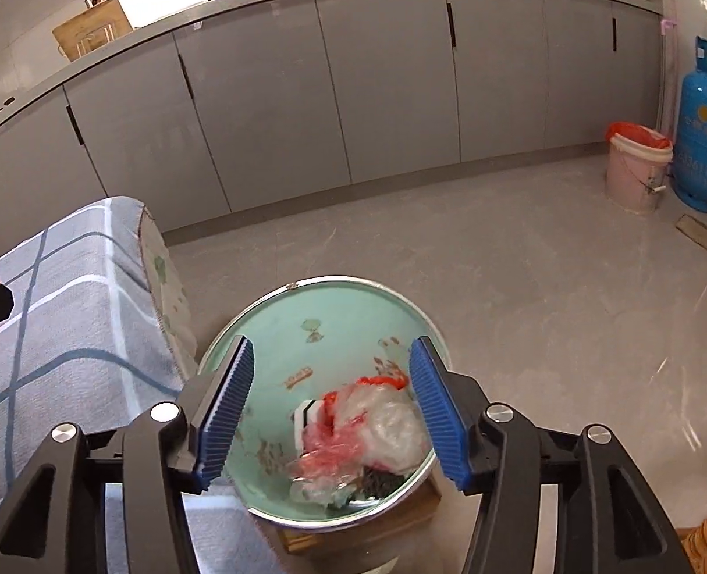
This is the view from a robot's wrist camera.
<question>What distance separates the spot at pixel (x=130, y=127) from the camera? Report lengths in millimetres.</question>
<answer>896 millimetres</answer>
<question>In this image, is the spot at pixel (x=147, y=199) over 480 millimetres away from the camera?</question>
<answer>yes</answer>
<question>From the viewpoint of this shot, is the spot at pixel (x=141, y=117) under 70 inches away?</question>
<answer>yes</answer>
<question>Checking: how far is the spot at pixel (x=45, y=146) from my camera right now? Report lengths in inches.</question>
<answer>32.8 inches</answer>
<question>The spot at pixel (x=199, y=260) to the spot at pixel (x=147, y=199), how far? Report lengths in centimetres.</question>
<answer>29.1 centimetres</answer>
